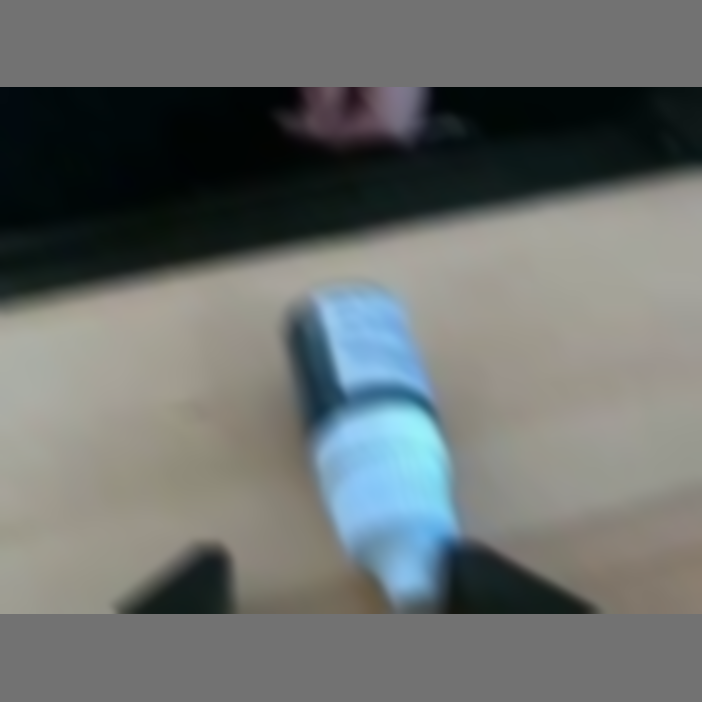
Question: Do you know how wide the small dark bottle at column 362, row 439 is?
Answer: 18 mm.

